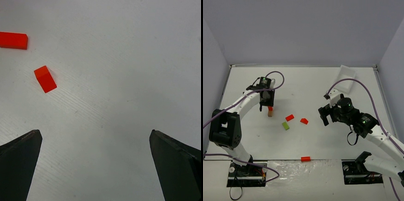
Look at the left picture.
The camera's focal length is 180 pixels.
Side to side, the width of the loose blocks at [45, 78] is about 26 millimetres.
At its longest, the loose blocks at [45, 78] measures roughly 45 millimetres.
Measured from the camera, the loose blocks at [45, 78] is 319 millimetres away.
